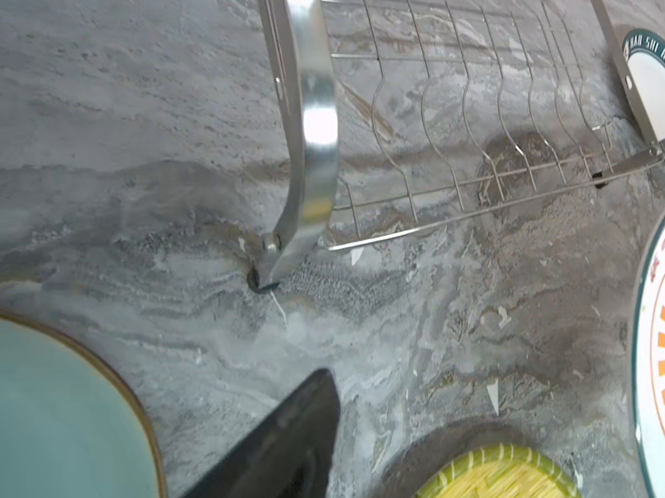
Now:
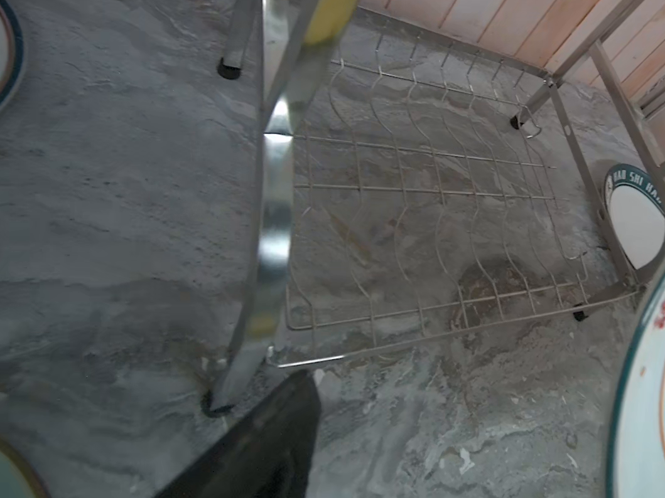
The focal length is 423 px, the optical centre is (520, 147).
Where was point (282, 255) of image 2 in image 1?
[330, 136]
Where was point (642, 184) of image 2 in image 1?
[657, 50]
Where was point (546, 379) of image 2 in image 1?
[571, 242]
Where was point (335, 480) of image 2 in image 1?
[388, 340]
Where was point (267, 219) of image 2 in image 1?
[307, 93]
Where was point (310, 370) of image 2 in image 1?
[349, 244]
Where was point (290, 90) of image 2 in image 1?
out of view
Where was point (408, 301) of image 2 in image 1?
[436, 175]
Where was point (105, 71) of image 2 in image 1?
out of view
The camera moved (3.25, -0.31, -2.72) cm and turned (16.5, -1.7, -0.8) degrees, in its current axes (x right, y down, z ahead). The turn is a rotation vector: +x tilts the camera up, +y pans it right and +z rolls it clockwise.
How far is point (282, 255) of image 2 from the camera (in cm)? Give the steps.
In image 1: (330, 136)
Lens distortion: small, but non-square pixels can throw off triangulation
Depth by eye ≈ 15.8 cm
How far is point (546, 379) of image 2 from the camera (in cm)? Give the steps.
In image 1: (571, 242)
Lens distortion: small, but non-square pixels can throw off triangulation
Depth by eye ≈ 37.6 cm
